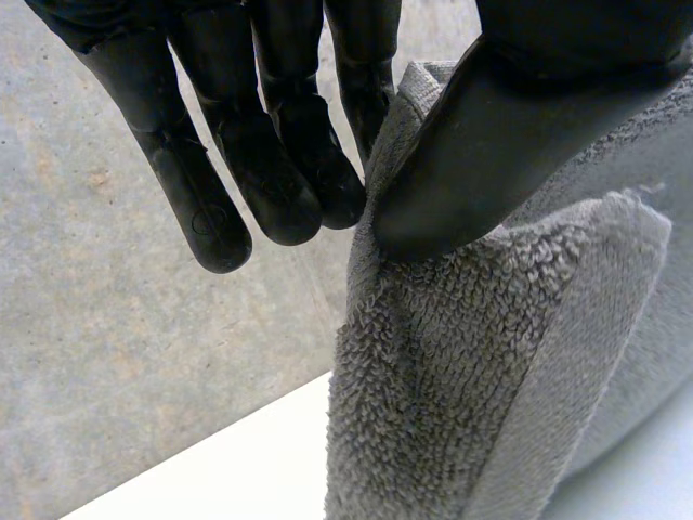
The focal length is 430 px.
Input: Depth estimate for the spot at pixel (28, 20), please.
Output: 0.56 metres
Input: Which of these two is further from the camera: the spot at pixel (181, 478), the spot at pixel (226, 359)?
Output: the spot at pixel (226, 359)
Input: What's the as-the-crow-flies distance from the spot at pixel (86, 431) to the spot at pixel (181, 478)?
Output: 0.15 metres
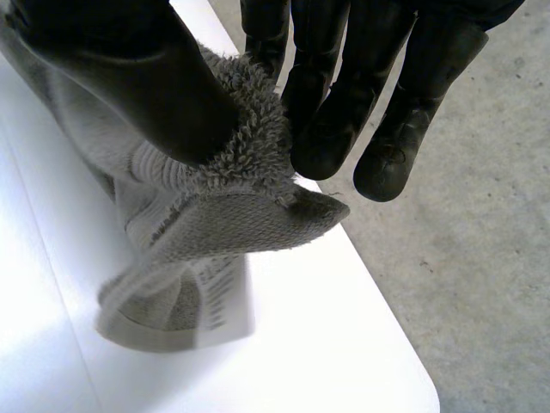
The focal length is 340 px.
Input: Depth estimate for the spot at pixel (373, 325), please.
Output: 0.60 metres
Input: Which of these two is further from the camera: the spot at pixel (386, 248), the spot at pixel (349, 335)?
Output: the spot at pixel (386, 248)
Input: What's the as-the-crow-flies distance from the spot at pixel (349, 335) to the spot at pixel (265, 286)?
Output: 0.18 metres
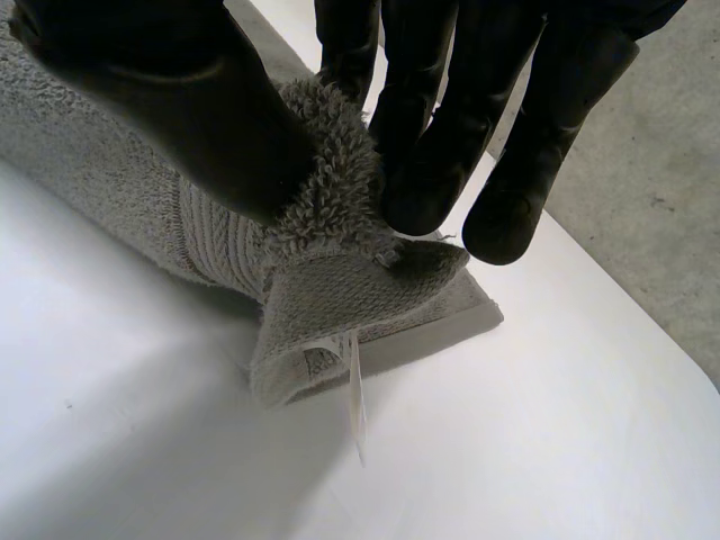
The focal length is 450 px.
Input: Depth estimate for the small white label at (356, 410), please.
Output: 0.23 metres
Input: Which of these two is further from the camera: the spot at pixel (694, 497), the spot at pixel (88, 309)?
Output: the spot at pixel (694, 497)
Input: What's the as-the-crow-flies distance from the small white label at (356, 410) to the spot at pixel (518, 217)?
Output: 0.15 metres
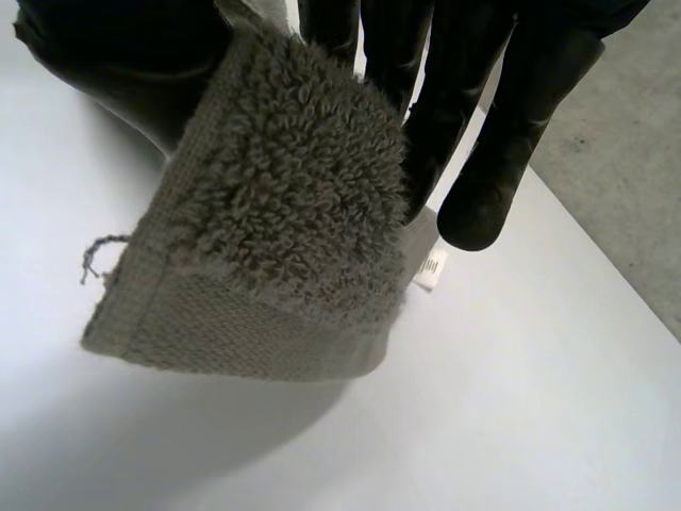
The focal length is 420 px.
Input: Depth estimate for the spot at pixel (671, 228), please.
Output: 0.57 metres
Input: Which of these two is further from the camera: the small white label at (429, 269), the spot at pixel (398, 432)?
Output: the small white label at (429, 269)
Input: What's the as-the-crow-flies distance from the small white label at (429, 269) to the spot at pixel (70, 495)?
Output: 0.28 metres
